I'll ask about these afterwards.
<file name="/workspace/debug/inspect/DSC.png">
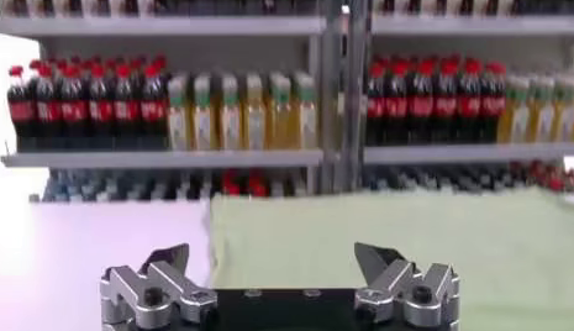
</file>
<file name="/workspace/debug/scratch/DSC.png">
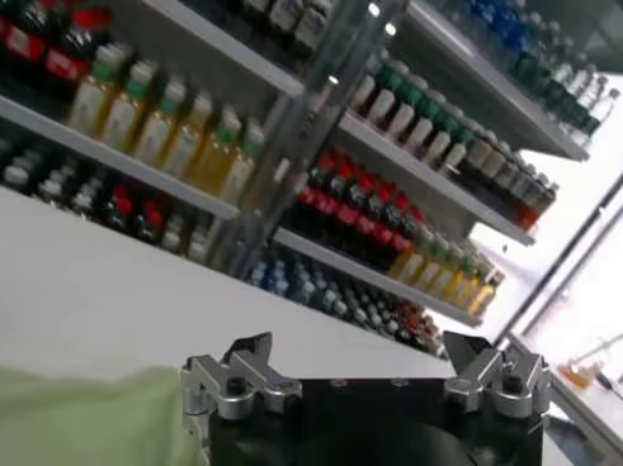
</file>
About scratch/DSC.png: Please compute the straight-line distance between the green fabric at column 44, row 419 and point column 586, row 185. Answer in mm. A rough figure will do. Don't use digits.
Two thousand five hundred seven millimetres.

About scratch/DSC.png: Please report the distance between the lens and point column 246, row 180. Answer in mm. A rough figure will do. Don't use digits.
One thousand ninety-five millimetres.

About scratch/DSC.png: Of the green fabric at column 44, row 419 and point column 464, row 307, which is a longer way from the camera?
Point column 464, row 307.

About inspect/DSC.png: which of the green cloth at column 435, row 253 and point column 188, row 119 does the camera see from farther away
Point column 188, row 119.

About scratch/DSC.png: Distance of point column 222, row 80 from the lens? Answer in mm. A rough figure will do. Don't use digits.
One thousand two hundred ninety-eight millimetres.

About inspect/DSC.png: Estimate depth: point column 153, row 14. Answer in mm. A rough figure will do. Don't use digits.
One thousand thirty-eight millimetres.

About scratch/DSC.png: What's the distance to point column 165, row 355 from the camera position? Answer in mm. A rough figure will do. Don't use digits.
Three hundred ninety-seven millimetres.

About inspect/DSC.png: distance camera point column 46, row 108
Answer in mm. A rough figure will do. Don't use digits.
One thousand thirty millimetres.

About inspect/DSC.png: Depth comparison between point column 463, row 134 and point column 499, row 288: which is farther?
Point column 463, row 134.

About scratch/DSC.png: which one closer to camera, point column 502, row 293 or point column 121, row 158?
Point column 121, row 158.

